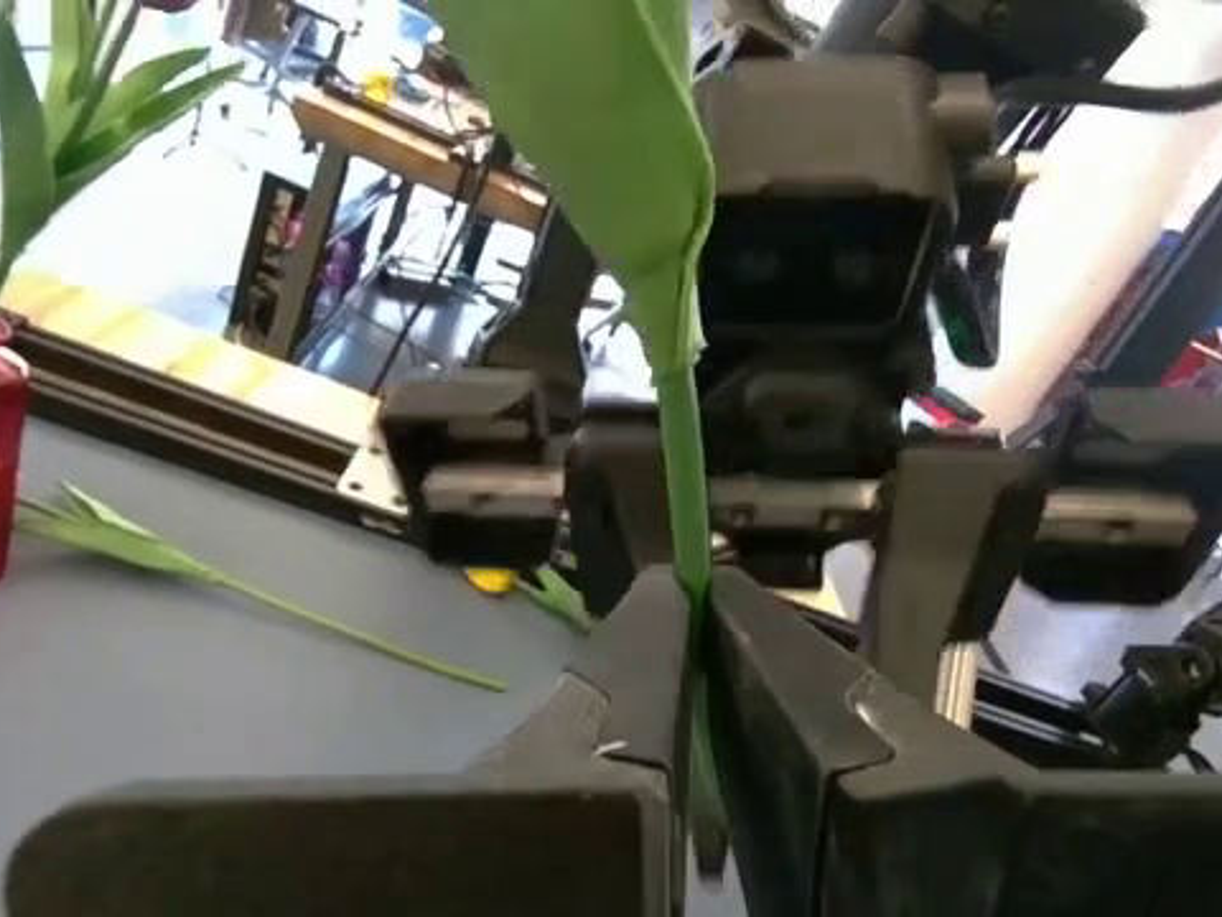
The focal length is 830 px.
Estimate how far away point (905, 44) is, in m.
0.200
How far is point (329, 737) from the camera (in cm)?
40.7
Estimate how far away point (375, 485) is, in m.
0.568
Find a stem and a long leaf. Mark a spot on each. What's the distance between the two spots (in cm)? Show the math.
Stem: pixel (245, 589), depth ≈ 46.2 cm
Long leaf: pixel (98, 154), depth ≈ 31.5 cm
Offset in the image plane ≈ 19.0 cm
Depth offset = 46.2 - 31.5 = 14.7 cm
Straight-line distance = √(offset in the image plane² + depth offset²) = √(19.0² + 14.7²) = 24.0 cm
